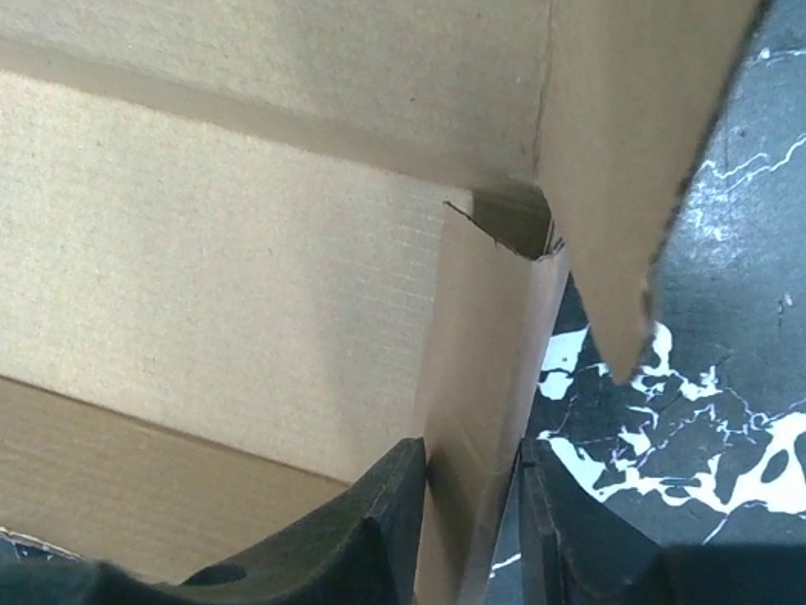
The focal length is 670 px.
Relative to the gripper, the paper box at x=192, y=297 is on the left.
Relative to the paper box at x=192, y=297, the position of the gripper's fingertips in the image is lower.
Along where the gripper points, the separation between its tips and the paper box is 48 mm.
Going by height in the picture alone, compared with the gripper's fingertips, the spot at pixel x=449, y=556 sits lower.
